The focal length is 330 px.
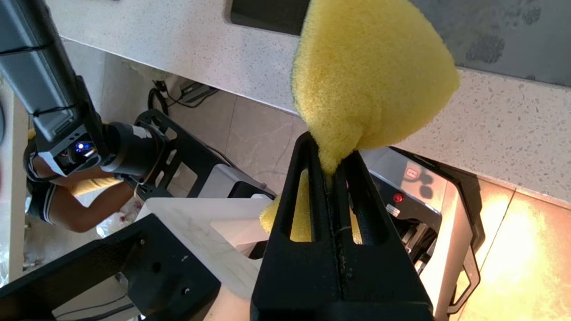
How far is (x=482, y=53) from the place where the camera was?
509 millimetres

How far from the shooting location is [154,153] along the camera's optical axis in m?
0.599

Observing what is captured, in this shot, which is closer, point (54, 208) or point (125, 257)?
point (125, 257)

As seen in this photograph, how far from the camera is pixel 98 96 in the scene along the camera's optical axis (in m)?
2.299

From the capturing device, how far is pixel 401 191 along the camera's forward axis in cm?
100.4

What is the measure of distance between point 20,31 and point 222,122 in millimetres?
1355

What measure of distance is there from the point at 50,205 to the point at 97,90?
0.923 metres

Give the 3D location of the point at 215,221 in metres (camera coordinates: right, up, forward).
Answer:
(-0.071, -0.062, 0.340)

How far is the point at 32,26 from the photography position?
1.249 ft

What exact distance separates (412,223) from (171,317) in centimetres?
94.9

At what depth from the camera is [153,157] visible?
1.961 ft

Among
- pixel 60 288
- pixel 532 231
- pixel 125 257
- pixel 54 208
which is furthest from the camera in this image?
pixel 54 208

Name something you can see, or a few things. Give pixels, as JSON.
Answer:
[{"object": "yellow-and-green sponge", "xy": [369, 67]}]

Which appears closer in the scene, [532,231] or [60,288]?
[60,288]

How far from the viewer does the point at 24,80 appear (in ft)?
1.337

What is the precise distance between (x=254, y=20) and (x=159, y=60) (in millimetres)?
195

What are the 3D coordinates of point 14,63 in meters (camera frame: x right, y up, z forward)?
(-0.317, 0.114, 0.393)

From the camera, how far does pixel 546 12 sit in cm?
46.0
